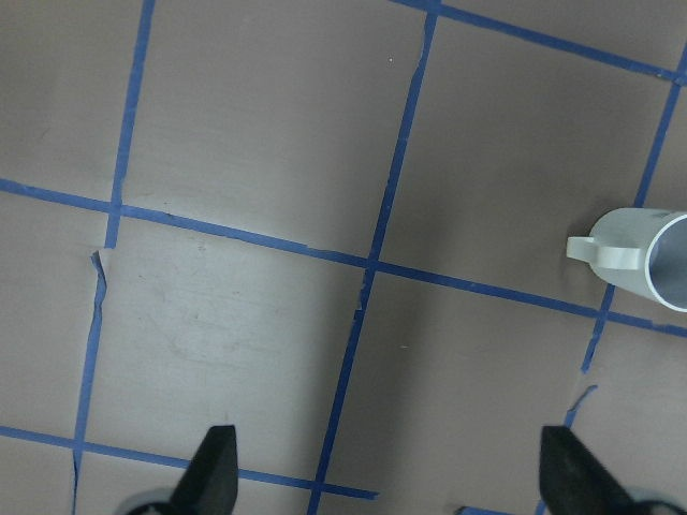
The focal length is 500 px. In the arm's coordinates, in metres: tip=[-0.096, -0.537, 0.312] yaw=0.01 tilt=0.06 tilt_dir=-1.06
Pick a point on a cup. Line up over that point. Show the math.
Cup: at (636, 246)
Going straight down, the gripper lands at: (349, 266)
Gap right in the picture ≈ 0.230 m
Gap up in the picture ≈ 0.026 m
Picture right, in the arm's axes = (cos(yaw), sin(yaw)) = (cos(0.01), sin(0.01)) = (1.000, 0.010)
Picture up, in the arm's axes = (-sin(yaw), cos(yaw)) = (-0.010, 1.000)
Move = gap right · picture right + gap up · picture up = 0.230 · (1.000, 0.010) + 0.026 · (-0.010, 1.000) = (0.230, 0.028) m
Goal = tip + move = (-0.096, -0.537) + (0.230, 0.028) = (0.134, -0.509) m
Distance to move = √(0.230² + 0.028²) = 0.232 m
Lined up before moving (within 0.02 m)? 0.232 ≥ 0.02, so no
